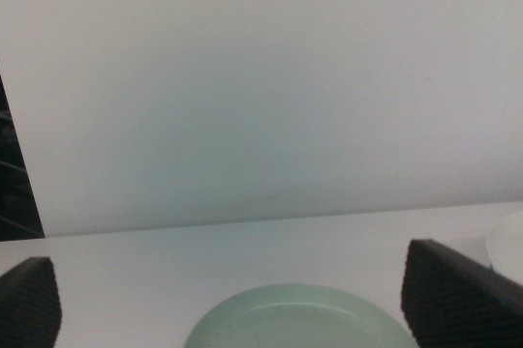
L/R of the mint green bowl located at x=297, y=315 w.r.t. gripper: right
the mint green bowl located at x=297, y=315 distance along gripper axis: 0.227 m
